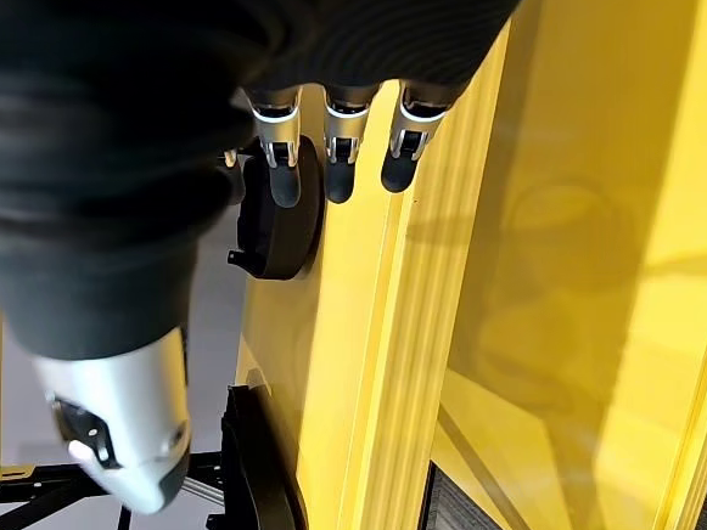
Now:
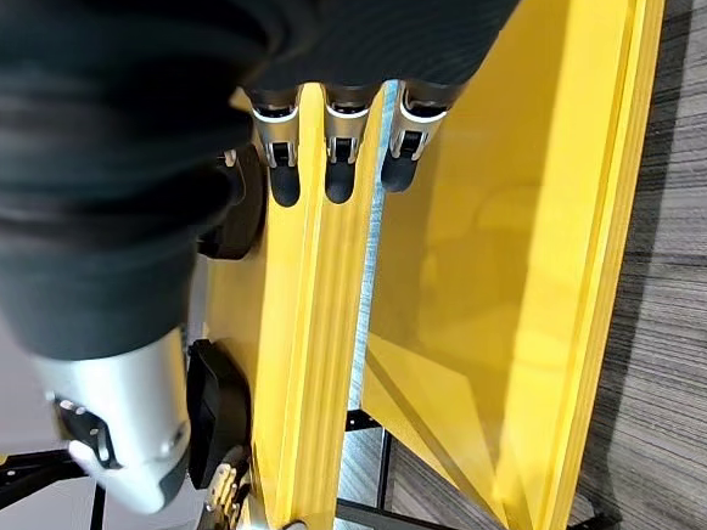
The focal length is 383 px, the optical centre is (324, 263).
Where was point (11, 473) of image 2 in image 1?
[37, 485]
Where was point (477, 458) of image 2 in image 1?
[554, 522]
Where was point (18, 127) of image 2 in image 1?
on the gripper
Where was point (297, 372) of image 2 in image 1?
[362, 438]
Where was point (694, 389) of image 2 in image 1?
out of view
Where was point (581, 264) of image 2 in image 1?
out of view
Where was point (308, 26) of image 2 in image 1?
on the gripper
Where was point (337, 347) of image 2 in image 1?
[417, 409]
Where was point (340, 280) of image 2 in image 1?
[425, 322]
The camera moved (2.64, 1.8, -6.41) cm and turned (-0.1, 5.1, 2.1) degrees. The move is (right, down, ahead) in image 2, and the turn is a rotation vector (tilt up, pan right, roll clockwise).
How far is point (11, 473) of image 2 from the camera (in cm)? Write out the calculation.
In image 1: (37, 485)
Lens distortion: small
Without the rotation = (37, 485) rotated by (0.1, -5.1, -2.1) degrees = (-11, 512)
Parallax in y = 512 - 473 = 39 px
Pixels from centre = 512 - 263 = 249 px
Depth = (focal length · move down - pixels from centre · move ahead) / parallax = (383 · 1.8 - 249 · (-6.41)) / 39 = (689.4 - (-1596.09)) / 39 = 2285.49 / 39 = 58.6 cm
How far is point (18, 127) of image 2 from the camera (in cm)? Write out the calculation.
In image 1: it moves with the camera, so can't triangulate
Depth by eye ≈ 4.4 cm
